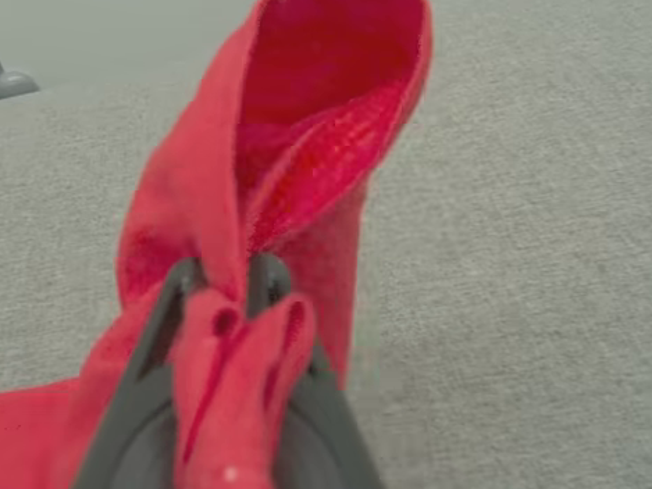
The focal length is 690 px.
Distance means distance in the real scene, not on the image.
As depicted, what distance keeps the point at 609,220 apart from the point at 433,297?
0.228 feet

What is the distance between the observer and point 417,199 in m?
0.265

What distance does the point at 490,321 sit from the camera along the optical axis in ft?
0.733

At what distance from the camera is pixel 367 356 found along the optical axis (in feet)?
0.707

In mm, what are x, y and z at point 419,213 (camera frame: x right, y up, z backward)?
(33, 11, -259)

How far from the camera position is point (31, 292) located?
242 mm

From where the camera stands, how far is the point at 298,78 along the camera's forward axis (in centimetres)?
12.0

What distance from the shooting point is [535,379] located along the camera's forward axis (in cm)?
20.9

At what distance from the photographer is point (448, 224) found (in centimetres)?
25.4

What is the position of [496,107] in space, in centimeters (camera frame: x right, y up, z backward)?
(7.0, 5.7, -30.3)

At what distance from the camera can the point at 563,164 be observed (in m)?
0.274

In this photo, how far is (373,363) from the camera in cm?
21.4

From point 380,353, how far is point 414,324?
16 mm

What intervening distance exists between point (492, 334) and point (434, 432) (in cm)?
3.9

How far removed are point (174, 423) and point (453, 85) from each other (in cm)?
27.2

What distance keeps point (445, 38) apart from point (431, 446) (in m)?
0.224

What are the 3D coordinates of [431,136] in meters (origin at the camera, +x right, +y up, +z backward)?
(0.042, 0.044, -0.291)
